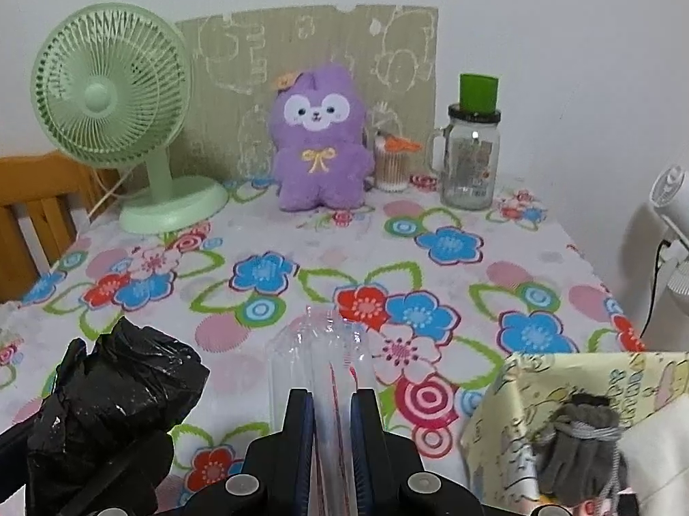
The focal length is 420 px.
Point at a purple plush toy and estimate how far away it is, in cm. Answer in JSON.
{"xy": [323, 144], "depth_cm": 53.3}
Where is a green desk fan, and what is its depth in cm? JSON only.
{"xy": [115, 103], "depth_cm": 39.7}
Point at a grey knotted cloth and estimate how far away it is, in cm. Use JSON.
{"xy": [582, 450], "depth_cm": 18.0}
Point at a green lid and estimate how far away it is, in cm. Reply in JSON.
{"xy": [479, 94], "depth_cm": 46.7}
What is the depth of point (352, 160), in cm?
54.6
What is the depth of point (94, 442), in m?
0.102
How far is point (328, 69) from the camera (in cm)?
56.4
